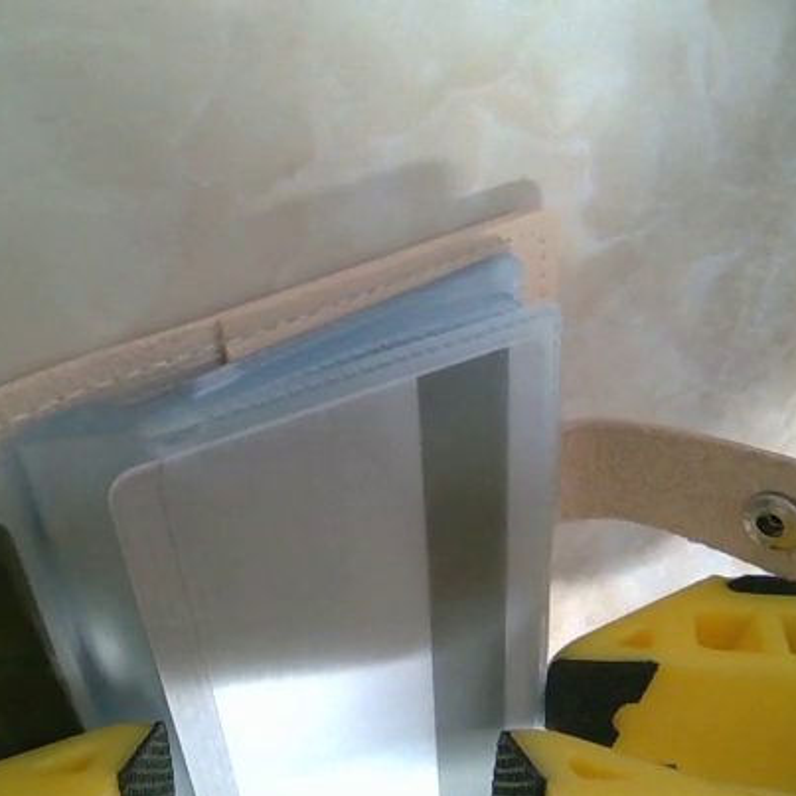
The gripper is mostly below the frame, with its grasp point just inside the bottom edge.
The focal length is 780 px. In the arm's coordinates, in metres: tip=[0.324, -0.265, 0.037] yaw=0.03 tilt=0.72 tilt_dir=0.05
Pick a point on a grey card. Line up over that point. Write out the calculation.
Grey card: at (322, 595)
Spot straight below the gripper: (303, 738)
Offset right in the picture ~ 0.003 m
Offset up in the picture ~ 0.020 m
Picture right, in the arm's axes = (cos(yaw), sin(yaw)) = (cos(0.03), sin(0.03)) = (1.000, 0.030)
Picture up, in the arm's axes = (-sin(yaw), cos(yaw)) = (-0.030, 1.000)
Move = offset right * picture right + offset up * picture up = 0.003 * (1.000, 0.030) + 0.020 * (-0.030, 1.000) = (0.002, 0.020) m
New position = tip + move = (0.324, -0.265) + (0.002, 0.020) = (0.326, -0.245) m
Length of the move = sqrt(0.002**2 + 0.020**2) = 0.02010 m
Lined up to begin with (within 0.02 m)? 0.02010 >= 0.02, so no
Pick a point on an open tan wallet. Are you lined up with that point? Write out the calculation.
Open tan wallet: at (6, 405)
Spot straight below the gripper: (303, 738)
Offset right in the picture ~ -0.024 m
Offset up in the picture ~ 0.045 m
Picture right, in the arm's axes = (cos(yaw), sin(yaw)) = (cos(0.03), sin(0.03)) = (1.000, 0.030)
Picture up, in the arm's axes = (-sin(yaw), cos(yaw)) = (-0.030, 1.000)
Move = offset right * picture right + offset up * picture up = -0.024 * (1.000, 0.030) + 0.045 * (-0.030, 1.000) = (-0.025, 0.044) m
New position = tip + move = (0.324, -0.265) + (-0.025, 0.044) = (0.299, -0.221) m
Length of the move = sqrt((-0.025)**2 + 0.044**2) = 0.051 m
Lined up (within 0.02 m)? 0.051 >= 0.02, so no
